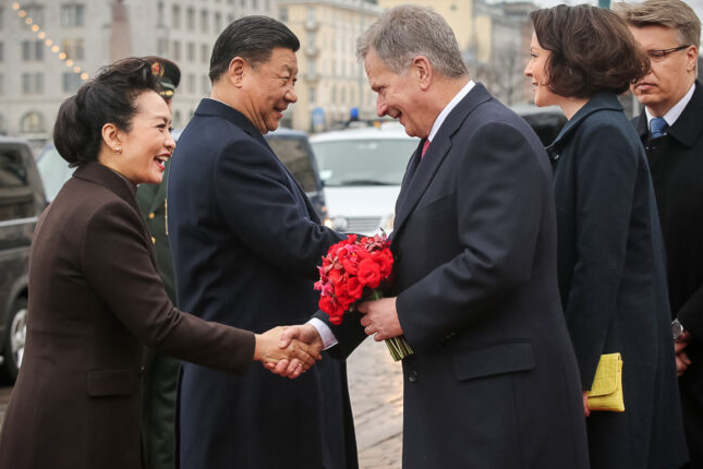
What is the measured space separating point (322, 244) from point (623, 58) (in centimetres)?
121

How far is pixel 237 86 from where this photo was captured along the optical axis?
4.25m

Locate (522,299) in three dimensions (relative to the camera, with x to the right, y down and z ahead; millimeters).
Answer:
(483, 183, 3240)

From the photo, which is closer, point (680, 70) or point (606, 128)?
point (606, 128)

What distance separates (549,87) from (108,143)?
57.0 inches

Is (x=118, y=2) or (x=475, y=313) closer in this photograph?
(x=475, y=313)

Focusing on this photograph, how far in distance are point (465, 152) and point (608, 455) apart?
1.11m

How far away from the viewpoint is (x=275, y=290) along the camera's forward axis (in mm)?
4133

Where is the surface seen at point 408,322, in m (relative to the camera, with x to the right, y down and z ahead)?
(0.16, 0.25, 3.28)

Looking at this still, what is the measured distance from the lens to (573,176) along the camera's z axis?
12.1ft

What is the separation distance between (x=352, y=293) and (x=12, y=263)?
7.17 metres

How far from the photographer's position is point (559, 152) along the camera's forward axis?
12.4ft

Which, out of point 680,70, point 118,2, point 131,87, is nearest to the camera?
point 131,87

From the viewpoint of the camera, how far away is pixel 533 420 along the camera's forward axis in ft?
10.6

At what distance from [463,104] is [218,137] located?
3.47 ft

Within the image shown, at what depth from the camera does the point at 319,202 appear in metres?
13.9

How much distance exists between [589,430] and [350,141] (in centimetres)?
1289

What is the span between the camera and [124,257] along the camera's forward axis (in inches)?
136

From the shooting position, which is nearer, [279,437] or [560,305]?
[560,305]

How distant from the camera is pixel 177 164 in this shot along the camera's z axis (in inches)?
163

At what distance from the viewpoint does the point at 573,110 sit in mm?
3815

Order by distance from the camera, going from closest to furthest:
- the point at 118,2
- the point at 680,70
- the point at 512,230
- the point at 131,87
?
the point at 512,230 < the point at 131,87 < the point at 680,70 < the point at 118,2

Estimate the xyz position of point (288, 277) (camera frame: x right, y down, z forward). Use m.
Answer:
(-0.23, 0.16, 4.17)
